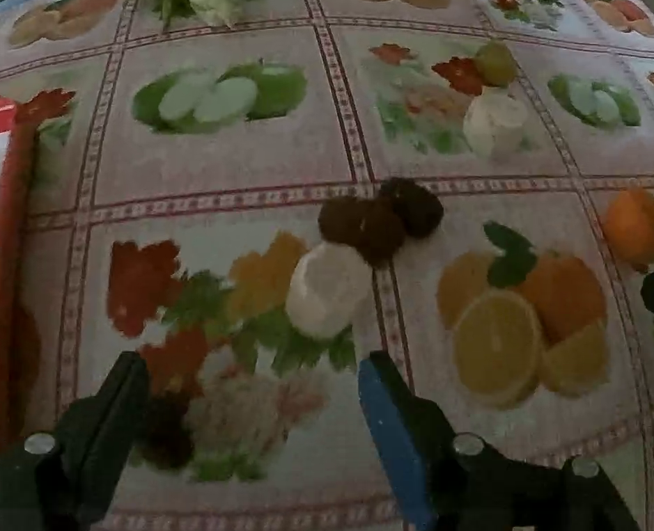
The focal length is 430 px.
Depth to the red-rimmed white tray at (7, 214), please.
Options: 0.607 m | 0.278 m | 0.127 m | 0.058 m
0.127 m

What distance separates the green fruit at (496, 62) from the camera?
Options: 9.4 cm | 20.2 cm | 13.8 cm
20.2 cm

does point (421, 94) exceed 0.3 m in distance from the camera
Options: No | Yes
No

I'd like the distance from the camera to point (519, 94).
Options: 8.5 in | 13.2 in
8.5 in

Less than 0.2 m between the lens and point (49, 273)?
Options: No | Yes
Yes

